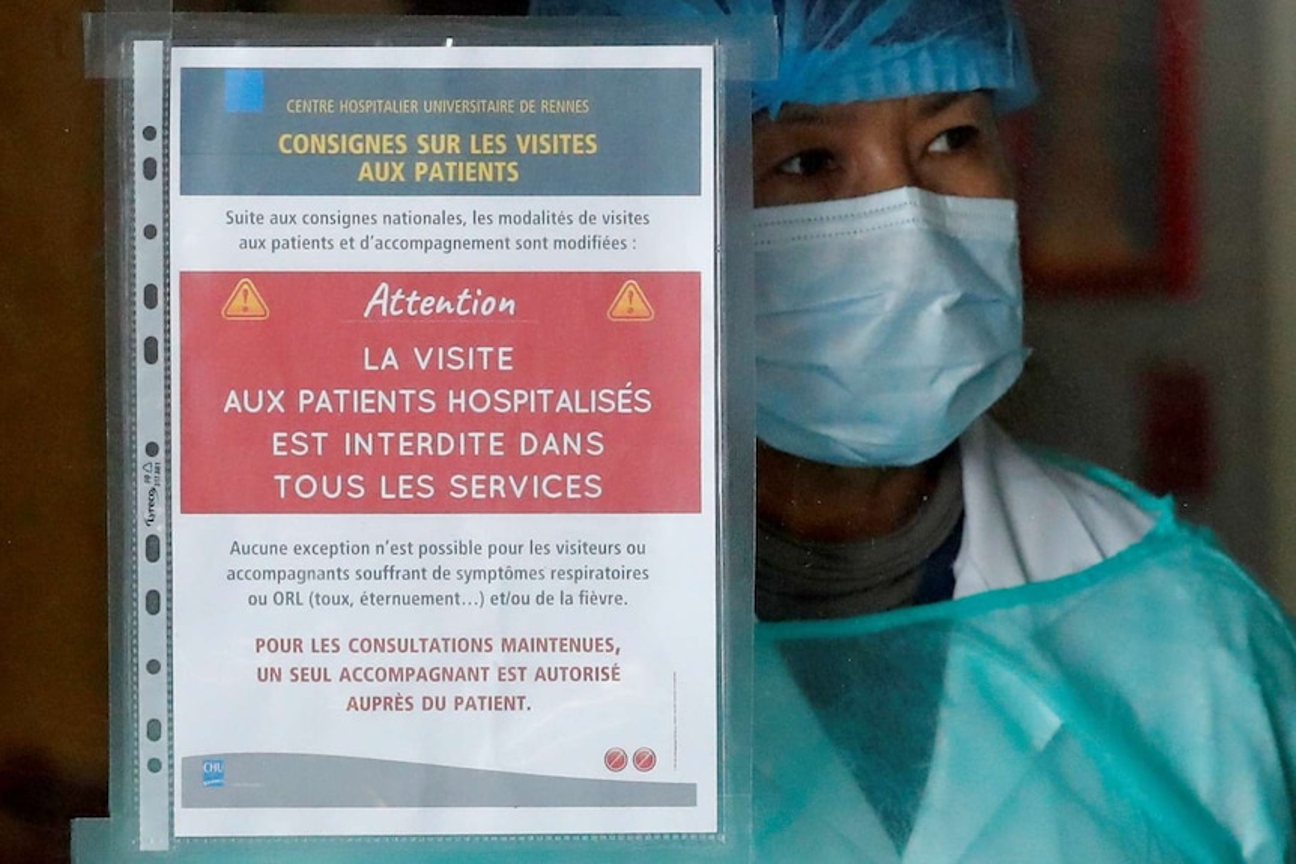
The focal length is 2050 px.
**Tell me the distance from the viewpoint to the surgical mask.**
32.2in

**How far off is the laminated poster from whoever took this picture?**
30.9in

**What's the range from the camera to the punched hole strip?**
31.0in

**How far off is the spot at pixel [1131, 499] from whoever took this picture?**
33.3in

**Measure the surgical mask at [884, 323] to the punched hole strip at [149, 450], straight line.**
11.5in

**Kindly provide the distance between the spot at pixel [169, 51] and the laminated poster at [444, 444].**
7.3in

